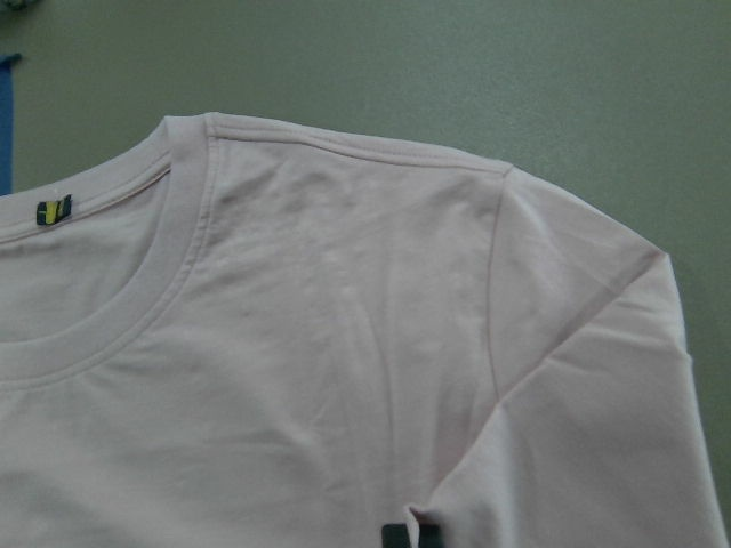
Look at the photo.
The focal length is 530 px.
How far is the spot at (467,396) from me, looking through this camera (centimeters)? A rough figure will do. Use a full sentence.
The spot at (467,396) appears at a camera distance of 19 cm.
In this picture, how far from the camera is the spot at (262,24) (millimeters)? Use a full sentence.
The spot at (262,24) has a depth from the camera of 255 mm.
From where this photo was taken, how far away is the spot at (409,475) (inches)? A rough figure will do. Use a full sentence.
The range from the camera to the spot at (409,475) is 7 in.
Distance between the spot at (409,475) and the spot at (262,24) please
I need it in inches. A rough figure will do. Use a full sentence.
The real-world distance between the spot at (409,475) and the spot at (262,24) is approximately 8 in.
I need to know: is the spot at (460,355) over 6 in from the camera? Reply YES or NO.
YES
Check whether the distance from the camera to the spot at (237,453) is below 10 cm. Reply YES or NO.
NO
